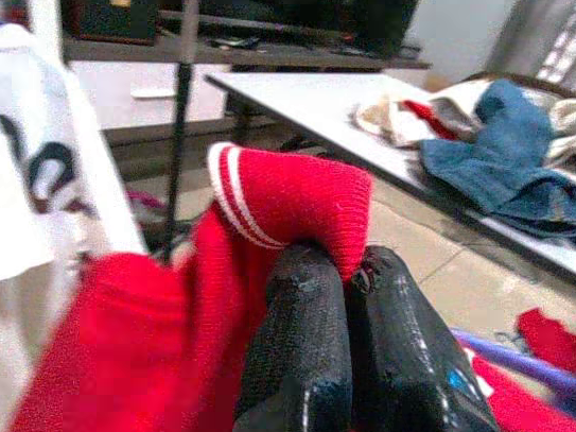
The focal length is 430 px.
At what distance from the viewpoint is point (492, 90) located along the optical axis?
697mm

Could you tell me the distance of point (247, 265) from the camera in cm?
10.3

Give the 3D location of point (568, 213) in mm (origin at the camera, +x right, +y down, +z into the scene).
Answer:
(350, -3, 522)

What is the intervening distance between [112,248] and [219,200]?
55.8 cm

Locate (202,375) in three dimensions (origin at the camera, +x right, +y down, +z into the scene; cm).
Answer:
(-2.0, 3.7, 9.9)

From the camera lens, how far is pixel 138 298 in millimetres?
103

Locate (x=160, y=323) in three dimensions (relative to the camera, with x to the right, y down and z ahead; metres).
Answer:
(-0.030, 0.026, 0.103)

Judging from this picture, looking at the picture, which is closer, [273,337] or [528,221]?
[273,337]

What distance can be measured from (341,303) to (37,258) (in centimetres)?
56.4

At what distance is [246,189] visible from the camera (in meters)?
0.093

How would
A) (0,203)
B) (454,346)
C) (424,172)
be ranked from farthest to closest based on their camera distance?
(424,172)
(0,203)
(454,346)

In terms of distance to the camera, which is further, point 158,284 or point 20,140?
point 20,140

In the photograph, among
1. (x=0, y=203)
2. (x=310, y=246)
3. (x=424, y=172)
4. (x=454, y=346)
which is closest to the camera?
(x=454, y=346)

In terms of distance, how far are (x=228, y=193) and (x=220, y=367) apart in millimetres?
41

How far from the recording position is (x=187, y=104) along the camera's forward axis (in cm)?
78.0

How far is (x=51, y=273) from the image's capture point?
2.045 ft

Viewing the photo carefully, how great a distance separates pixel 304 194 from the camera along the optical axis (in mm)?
87

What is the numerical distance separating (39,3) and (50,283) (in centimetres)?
68.7

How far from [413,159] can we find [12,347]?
65.9 cm

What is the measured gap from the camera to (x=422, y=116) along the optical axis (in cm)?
74.9

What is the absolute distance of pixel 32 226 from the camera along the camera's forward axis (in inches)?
20.38

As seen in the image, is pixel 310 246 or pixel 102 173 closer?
pixel 310 246
